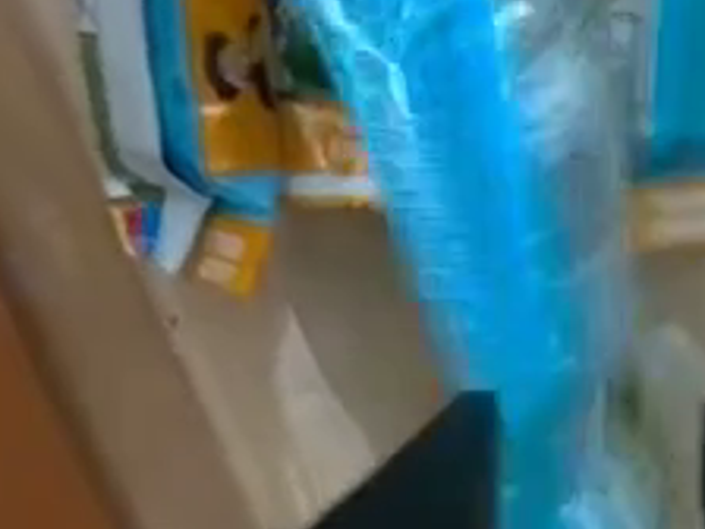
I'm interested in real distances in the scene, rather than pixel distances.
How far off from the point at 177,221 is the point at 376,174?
3.6 cm

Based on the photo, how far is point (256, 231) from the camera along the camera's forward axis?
15.6cm

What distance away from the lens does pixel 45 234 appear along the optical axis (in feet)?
0.625

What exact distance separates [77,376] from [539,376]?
0.095 meters

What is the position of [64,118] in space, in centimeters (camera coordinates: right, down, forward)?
(-4.8, -2.5, 18.6)

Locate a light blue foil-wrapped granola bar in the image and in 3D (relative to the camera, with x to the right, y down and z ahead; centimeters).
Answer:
[473, 237], at (1.6, -0.3, 13.1)

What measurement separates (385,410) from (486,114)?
75 millimetres

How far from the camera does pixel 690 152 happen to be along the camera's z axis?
149 mm

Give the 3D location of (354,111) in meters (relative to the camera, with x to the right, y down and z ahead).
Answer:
(0.001, -0.020, 0.133)

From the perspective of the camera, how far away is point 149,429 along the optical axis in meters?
0.195

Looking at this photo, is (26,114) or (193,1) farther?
(26,114)

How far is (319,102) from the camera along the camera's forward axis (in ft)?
0.495

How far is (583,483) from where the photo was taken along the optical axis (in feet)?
0.474

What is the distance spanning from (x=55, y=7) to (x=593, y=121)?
97mm

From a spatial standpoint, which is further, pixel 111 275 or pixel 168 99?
pixel 111 275

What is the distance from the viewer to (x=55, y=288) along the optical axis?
19.2cm

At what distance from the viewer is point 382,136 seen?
13.1 cm

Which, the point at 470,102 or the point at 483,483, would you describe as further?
the point at 470,102
